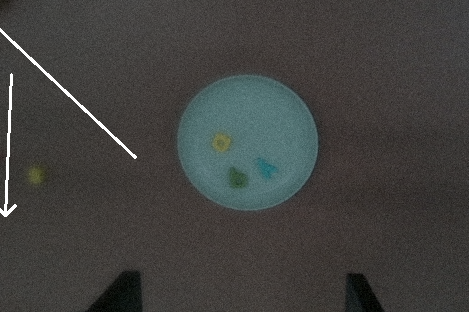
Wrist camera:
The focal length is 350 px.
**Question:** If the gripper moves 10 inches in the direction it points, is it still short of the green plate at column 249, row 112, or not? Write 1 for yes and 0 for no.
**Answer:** 1

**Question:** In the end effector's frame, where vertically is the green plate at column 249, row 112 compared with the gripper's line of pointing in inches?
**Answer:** Up by 3.1 inches.

